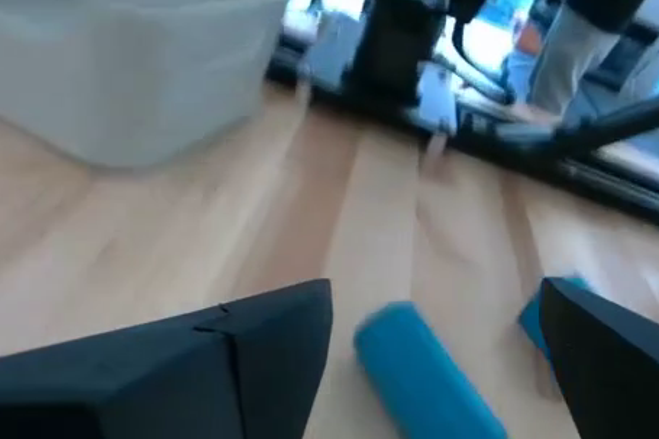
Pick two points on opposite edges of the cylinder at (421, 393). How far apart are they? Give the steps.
True size ~ 2.9 cm
Endpoints: (391, 416), (458, 366)
Apparent size = sqrt((458 - 391)**2 + (416 - 366)**2) = 84 px
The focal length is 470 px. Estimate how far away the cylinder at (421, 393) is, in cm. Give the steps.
Distance = focal length * true size / apparent size = 470 * 2.9 / 84 = 16.2 cm
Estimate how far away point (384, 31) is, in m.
0.34
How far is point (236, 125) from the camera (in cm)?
29.6
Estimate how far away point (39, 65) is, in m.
0.19
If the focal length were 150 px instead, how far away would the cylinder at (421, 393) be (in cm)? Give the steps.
Distance = focal length * true size / apparent size = 150 * 2.9 / 84 = 5.2 cm
